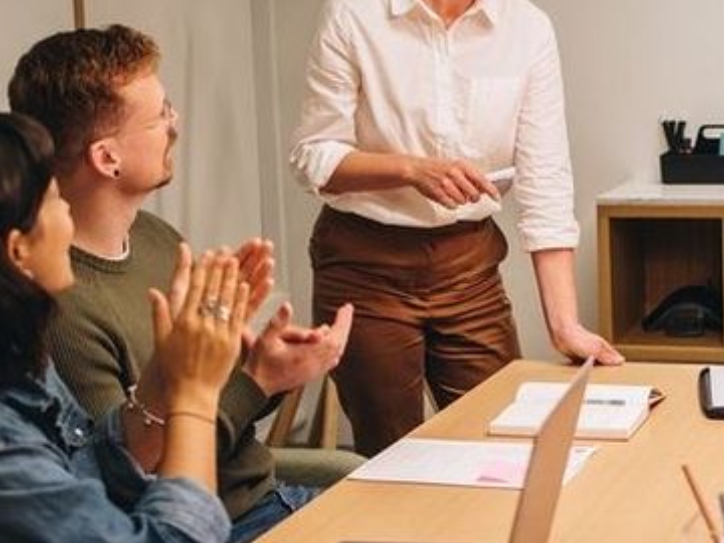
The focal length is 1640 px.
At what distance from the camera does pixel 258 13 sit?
5.07 m

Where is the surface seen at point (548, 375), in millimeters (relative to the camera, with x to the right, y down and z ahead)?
(335, 186, 2950)

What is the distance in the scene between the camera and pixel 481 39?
342cm

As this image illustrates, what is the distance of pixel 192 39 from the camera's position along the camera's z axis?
4620 millimetres

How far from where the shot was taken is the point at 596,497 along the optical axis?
87.3 inches

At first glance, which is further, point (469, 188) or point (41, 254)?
point (469, 188)

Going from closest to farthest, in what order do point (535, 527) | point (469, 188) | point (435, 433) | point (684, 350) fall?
point (535, 527) → point (435, 433) → point (469, 188) → point (684, 350)

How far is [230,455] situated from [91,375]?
284mm

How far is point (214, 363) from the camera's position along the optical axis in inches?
77.2

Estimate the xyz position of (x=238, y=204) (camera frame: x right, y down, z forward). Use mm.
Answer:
(-376, -205, 4974)

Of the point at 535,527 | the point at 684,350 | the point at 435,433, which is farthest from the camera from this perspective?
the point at 684,350

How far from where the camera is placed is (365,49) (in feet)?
11.2

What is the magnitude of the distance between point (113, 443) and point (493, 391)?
0.89m

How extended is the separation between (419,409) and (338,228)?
418mm

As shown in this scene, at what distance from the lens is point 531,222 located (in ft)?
11.2

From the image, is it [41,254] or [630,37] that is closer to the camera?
[41,254]

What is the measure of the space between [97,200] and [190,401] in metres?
0.63

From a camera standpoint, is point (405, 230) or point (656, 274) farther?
point (656, 274)

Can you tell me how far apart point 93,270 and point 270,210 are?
2710 mm

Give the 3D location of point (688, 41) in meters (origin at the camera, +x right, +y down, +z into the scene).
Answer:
(0.95, -0.67, 4.75)

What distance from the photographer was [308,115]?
346 centimetres

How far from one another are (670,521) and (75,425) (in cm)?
77

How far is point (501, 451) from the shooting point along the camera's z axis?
2452 millimetres
